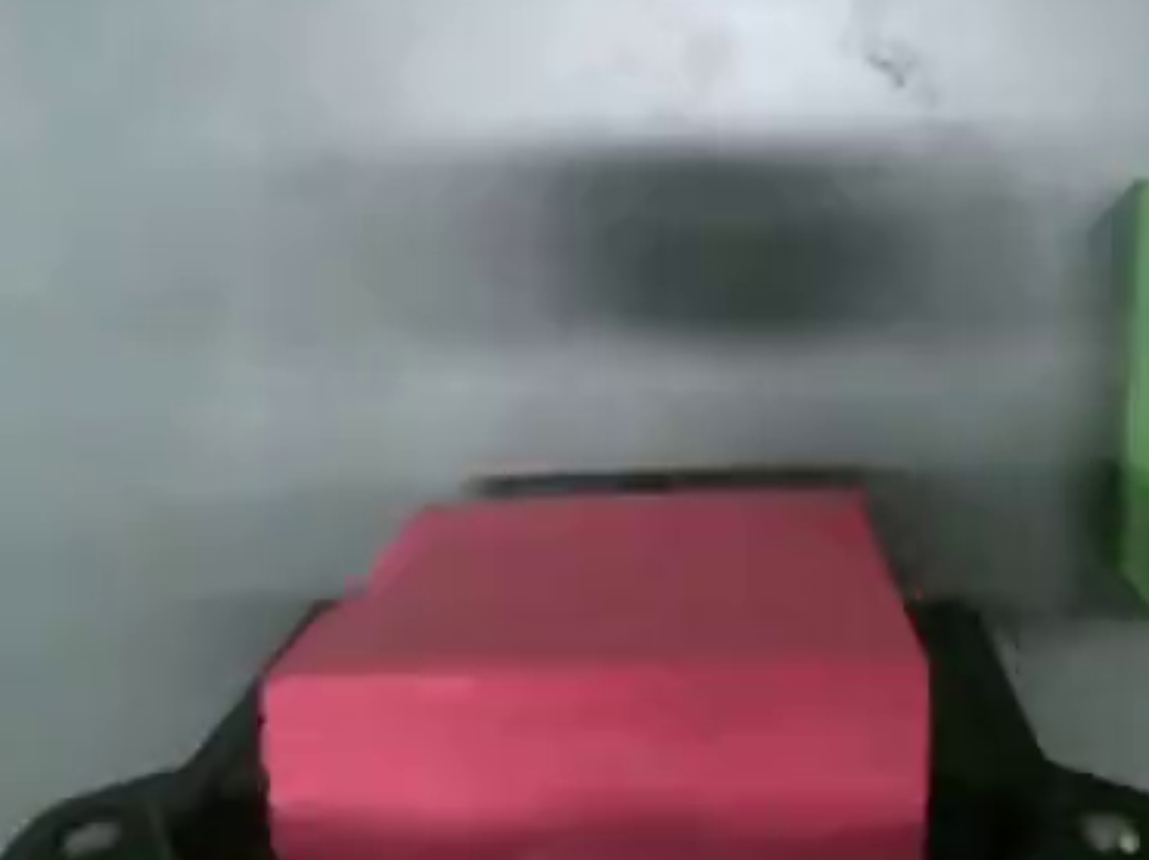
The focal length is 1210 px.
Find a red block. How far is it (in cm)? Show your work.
Location: (616, 734)
Edge pixels: (265, 743), (926, 743)
Size in pixels = 926 − 265 = 661 px
Real size ≈ 5.8 cm
Depth = focal length × real size / size in pixels = 1210 × 5.8 / 661 = 10.6 cm
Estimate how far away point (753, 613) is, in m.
0.12
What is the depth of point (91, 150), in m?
0.18
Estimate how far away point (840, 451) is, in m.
0.18
